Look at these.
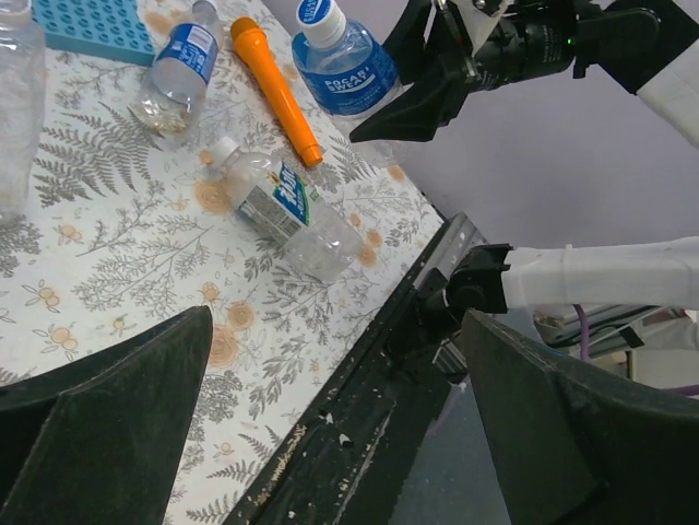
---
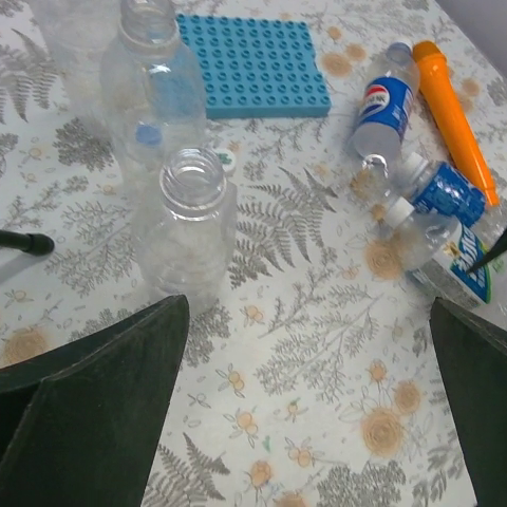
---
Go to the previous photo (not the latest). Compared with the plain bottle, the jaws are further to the right in the image.
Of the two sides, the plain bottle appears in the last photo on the left.
